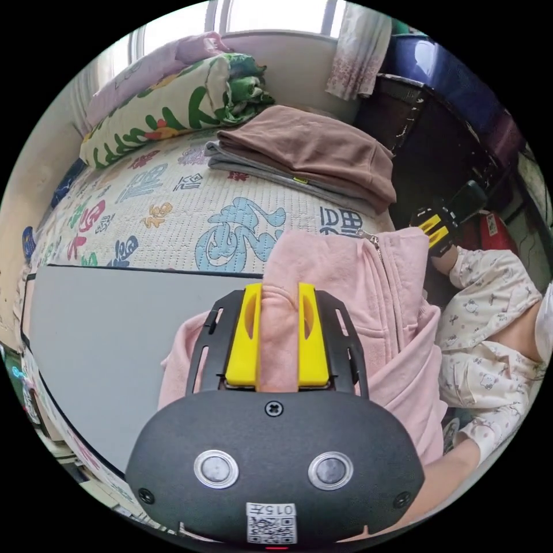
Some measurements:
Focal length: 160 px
Prompt: From the camera's point of view, is the surface at 181,174 more than 0.2 m away?
1. No
2. Yes
Response: 2.

Prompt: From the camera's point of view, is the surface at 339,189 more than 0.7 m away?
1. No
2. Yes
Response: 1.

Prompt: From the camera's point of view, is the surface at 159,175 more than 0.73 m away?
1. Yes
2. No
Response: 2.

Prompt: From the camera's point of view, is the surface at 322,209 more than 0.17 m away?
1. No
2. Yes
Response: 2.

Prompt: From the camera's point of view, is the surface at 170,276 more than 0.1 m away?
1. No
2. Yes
Response: 2.

